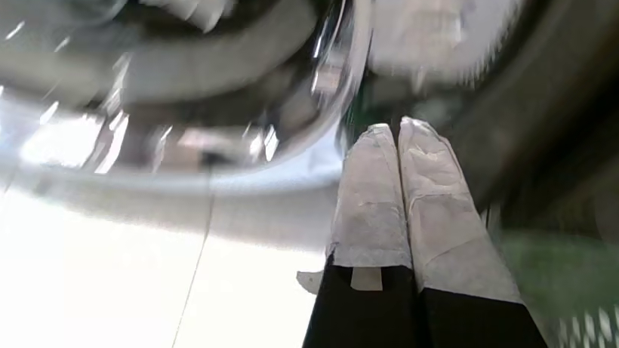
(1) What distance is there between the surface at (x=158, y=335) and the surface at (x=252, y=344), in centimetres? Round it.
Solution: 14 centimetres
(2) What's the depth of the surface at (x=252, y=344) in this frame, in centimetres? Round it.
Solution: 73 centimetres
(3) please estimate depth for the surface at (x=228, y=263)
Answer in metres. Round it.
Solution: 0.78 metres
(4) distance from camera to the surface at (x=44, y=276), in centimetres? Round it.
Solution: 80 centimetres
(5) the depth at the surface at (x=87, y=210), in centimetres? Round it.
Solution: 83 centimetres
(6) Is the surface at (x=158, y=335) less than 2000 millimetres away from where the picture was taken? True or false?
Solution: True
